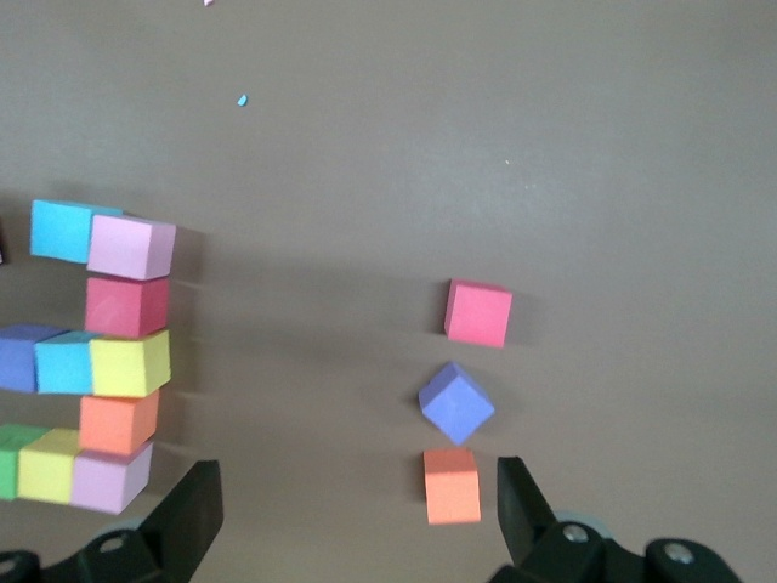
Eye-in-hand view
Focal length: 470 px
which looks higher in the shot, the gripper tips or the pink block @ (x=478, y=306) In the shot, the pink block @ (x=478, y=306) appears higher than the gripper tips.
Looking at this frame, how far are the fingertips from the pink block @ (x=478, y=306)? The pink block @ (x=478, y=306) is 34.9cm away.
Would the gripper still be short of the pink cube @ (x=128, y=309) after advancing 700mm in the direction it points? Nope
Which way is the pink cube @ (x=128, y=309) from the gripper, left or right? For the pink cube @ (x=128, y=309), it's left.
